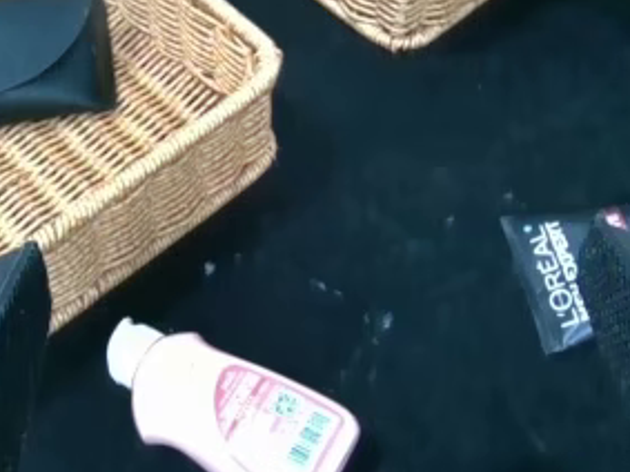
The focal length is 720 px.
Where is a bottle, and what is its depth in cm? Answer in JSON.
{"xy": [257, 428], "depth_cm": 29.0}
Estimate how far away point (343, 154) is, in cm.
39.4
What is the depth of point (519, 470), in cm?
30.8
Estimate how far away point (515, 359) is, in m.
0.334
